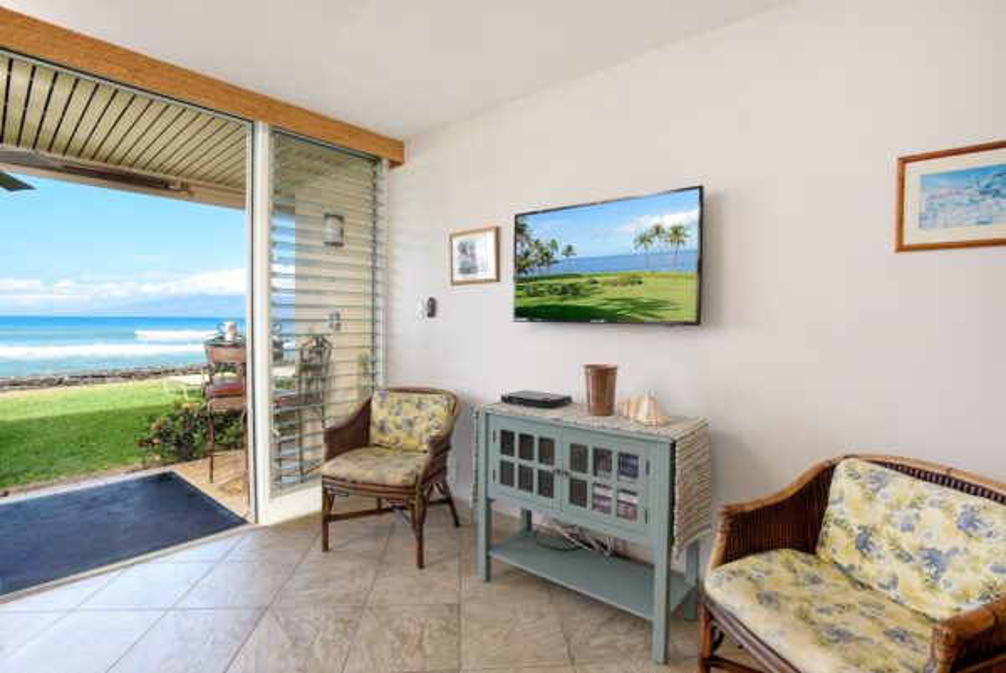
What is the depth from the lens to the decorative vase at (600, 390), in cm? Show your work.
Edges: (600, 363), (600, 416)
True size parallel to the image plane ≈ 23.3 cm
Size in the image = 416 - 363 = 53 px
Focal length ≈ 470 px
Depth = focal length · true size / size in the image = 470 · 23.3 / 53 = 206.6 cm
